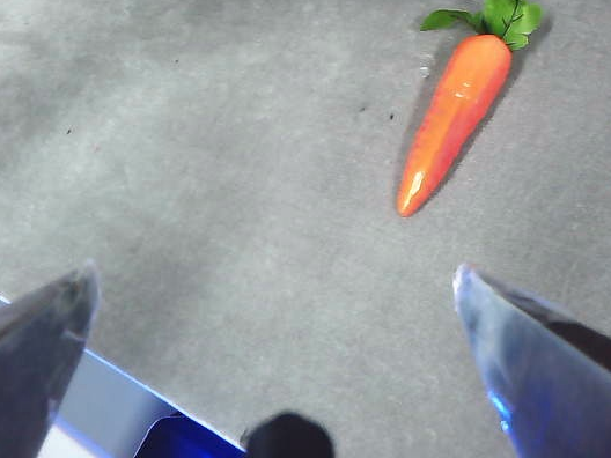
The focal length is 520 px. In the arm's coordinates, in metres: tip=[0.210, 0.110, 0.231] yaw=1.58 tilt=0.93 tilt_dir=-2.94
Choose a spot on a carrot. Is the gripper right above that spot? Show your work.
Carrot: at (455, 120)
Where the gripper would land: (367, 401)
Error right in the picture ≈ 0.077 m
Error up in the picture ≈ 0.170 m
Picture right, in the arm's axes = (cos(yaw), sin(yaw)) = (cos(1.58), sin(1.58)) = (-0.009, 1.000)
Picture up, in the arm's axes = (-sin(yaw), cos(yaw)) = (-1.000, -0.009)
Move = error right · picture right + error up · picture up = 0.077 · (-0.009, 1.000) + 0.170 · (-1.000, -0.009) = (-0.171, 0.075) m
Target = tip + move = (0.210, 0.110) + (-0.171, 0.075) = (0.039, 0.185) m
Distance to move = √((-0.171)² + 0.075²) = 0.187 m
Lined up (within 0.02 m)? 0.187 ≥ 0.02, so no
